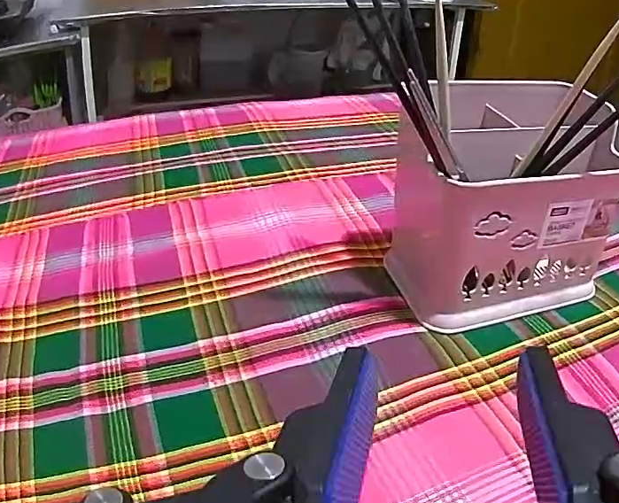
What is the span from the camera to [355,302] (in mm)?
375

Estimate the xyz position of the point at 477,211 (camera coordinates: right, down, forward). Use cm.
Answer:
(9.7, -2.3, 30.4)

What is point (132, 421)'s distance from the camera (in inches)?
11.51

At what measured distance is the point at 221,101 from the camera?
162.4cm

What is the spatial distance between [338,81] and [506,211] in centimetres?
144.9

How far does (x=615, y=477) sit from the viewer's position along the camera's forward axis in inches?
2.67

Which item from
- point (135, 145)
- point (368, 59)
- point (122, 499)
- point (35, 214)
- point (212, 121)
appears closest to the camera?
point (122, 499)

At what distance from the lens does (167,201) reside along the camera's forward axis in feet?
1.577

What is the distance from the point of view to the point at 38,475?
0.846 ft

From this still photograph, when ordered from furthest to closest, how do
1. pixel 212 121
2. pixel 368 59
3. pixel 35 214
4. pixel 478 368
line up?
pixel 368 59 → pixel 212 121 → pixel 35 214 → pixel 478 368

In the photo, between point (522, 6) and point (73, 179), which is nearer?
point (73, 179)

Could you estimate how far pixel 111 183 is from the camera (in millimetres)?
508

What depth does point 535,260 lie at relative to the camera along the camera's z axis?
0.341m

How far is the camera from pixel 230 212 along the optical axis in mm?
469

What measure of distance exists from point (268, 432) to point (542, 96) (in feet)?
1.006

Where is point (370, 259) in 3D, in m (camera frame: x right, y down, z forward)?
(0.047, 0.006, 0.415)

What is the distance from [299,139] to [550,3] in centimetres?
139.4

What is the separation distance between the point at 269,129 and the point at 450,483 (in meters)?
0.466

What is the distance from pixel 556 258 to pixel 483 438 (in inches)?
5.58

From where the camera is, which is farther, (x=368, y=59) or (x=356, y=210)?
(x=368, y=59)

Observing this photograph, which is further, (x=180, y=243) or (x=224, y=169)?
(x=224, y=169)

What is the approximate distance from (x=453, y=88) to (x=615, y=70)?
1.910m

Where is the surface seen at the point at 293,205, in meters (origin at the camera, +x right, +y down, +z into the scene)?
(-0.014, -0.039, 0.478)
